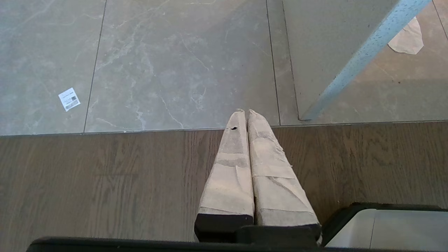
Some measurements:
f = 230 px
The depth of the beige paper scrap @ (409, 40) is 0.794 m.
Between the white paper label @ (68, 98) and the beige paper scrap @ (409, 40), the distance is 1.193 m.
